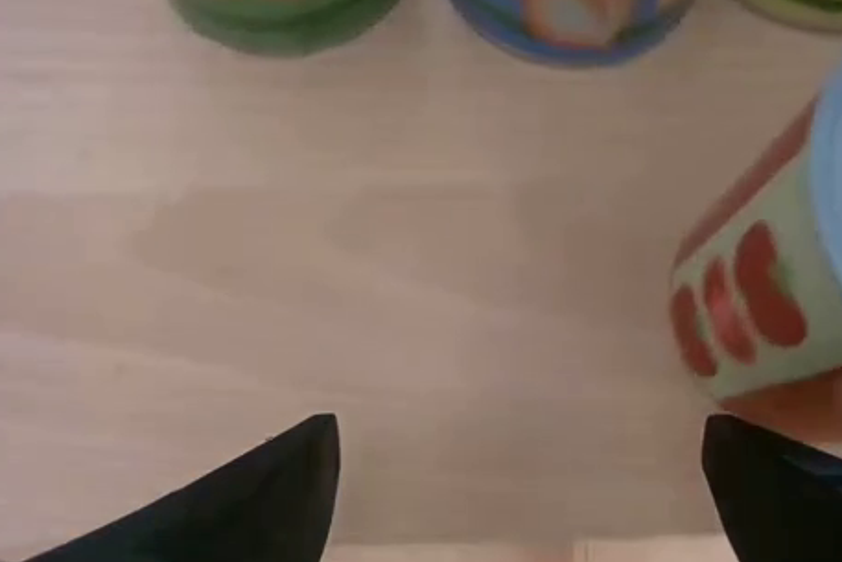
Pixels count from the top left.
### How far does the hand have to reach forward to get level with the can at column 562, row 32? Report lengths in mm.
about 57 mm

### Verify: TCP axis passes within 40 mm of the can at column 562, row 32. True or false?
false

